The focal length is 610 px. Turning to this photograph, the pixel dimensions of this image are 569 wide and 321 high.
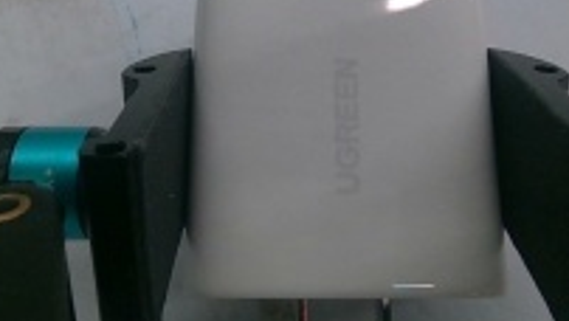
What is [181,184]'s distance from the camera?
0.280ft

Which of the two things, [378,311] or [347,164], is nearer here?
[347,164]

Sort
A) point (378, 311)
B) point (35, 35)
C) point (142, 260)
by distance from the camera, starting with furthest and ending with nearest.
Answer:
point (35, 35)
point (378, 311)
point (142, 260)

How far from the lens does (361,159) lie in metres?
0.080

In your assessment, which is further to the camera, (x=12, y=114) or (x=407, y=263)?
(x=12, y=114)

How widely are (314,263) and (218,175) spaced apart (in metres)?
0.017

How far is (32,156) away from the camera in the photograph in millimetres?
78

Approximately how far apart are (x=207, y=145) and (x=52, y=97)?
0.194 feet

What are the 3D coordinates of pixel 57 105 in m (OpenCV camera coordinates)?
(-0.047, -0.012, 0.127)

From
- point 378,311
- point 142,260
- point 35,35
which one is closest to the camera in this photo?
point 142,260

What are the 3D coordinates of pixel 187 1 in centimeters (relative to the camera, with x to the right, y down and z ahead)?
(-2.2, -3.6, 13.5)

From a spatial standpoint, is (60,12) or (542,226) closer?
(542,226)

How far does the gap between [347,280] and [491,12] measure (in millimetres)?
81

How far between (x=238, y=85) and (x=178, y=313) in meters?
0.051

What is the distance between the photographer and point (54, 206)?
68 mm

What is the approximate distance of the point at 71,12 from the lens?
13.4 centimetres

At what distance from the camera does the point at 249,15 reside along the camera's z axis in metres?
0.087

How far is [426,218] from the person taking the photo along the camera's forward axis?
80 mm

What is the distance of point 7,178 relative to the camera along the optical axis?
77mm

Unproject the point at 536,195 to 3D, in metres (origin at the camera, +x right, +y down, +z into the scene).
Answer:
(0.032, 0.004, 0.078)

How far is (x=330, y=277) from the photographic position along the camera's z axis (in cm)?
8.1

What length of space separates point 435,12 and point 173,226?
4.6 cm

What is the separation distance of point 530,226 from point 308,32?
39 millimetres
